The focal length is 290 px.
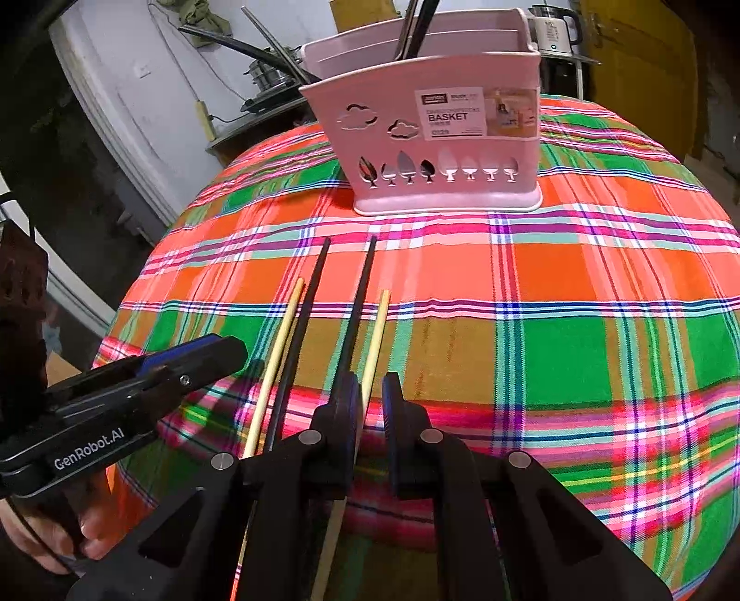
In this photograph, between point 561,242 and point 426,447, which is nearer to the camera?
point 426,447

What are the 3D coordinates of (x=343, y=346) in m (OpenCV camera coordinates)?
(-0.013, 0.019, 0.148)

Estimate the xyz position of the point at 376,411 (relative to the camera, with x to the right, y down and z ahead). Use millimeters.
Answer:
(4, 46, 123)

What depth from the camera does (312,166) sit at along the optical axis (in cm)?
28.6

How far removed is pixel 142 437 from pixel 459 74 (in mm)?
207

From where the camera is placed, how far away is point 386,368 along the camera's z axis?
134 millimetres

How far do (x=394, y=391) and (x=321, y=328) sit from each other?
0.069 m

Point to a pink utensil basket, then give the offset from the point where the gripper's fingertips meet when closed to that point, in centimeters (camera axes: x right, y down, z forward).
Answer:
[440, 134], offset (4.2, -14.1, 1.3)

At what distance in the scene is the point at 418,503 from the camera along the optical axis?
9.3 centimetres

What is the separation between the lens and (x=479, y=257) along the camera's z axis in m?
0.152

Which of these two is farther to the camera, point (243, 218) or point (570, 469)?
point (243, 218)

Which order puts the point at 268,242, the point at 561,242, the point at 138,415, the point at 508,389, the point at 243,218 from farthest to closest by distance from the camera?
the point at 243,218 → the point at 268,242 → the point at 561,242 → the point at 508,389 → the point at 138,415

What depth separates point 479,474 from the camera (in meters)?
0.065

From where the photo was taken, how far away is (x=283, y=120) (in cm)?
112.2

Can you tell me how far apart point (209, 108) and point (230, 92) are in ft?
0.773

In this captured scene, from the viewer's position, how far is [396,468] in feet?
0.232

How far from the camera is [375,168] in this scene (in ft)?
0.584

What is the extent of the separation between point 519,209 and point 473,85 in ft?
0.291
